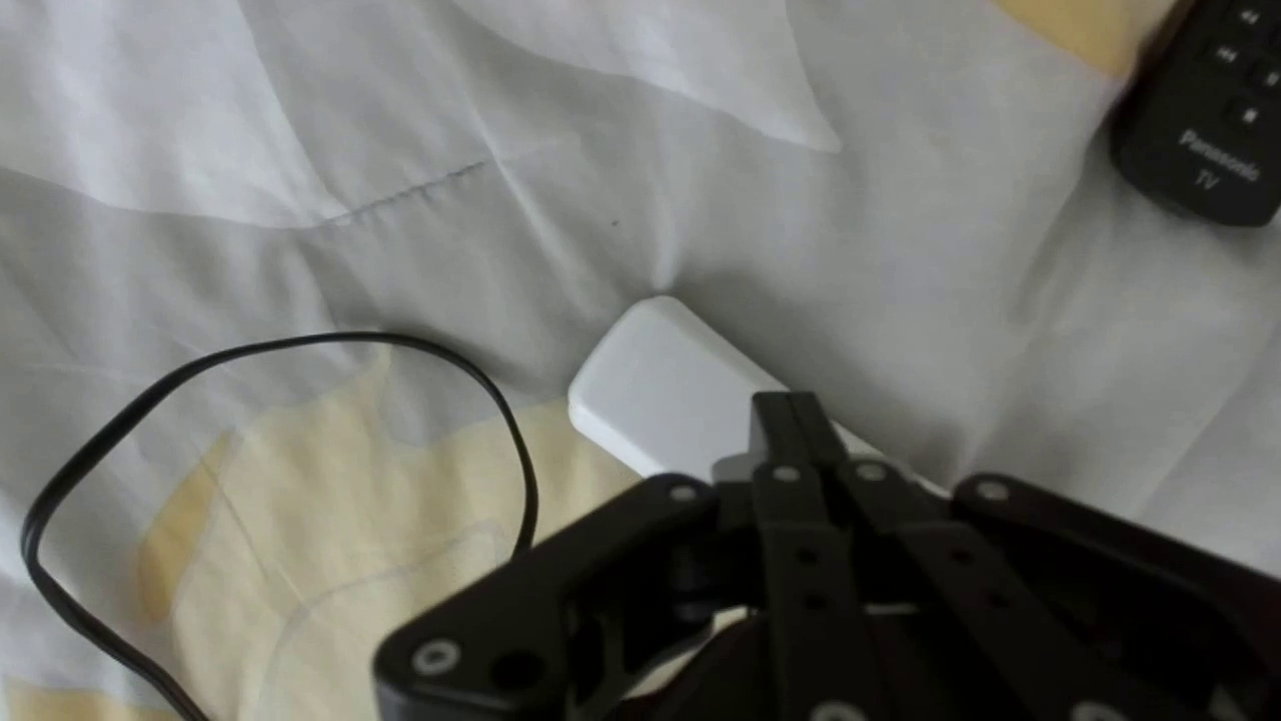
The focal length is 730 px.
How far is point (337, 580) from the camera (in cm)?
23.4
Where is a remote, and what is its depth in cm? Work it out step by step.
Position in the image: (674, 394)
Opposite edges: (628, 465), (719, 335)
Size in the image = √((719 - 628)² + (465 - 335)²) = 159 px
Actual size ≈ 4.5 cm
Depth = focal length · actual size / size in the image = 730 · 4.5 / 159 = 20.7 cm
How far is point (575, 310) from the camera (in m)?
0.218
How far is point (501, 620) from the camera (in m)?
0.091
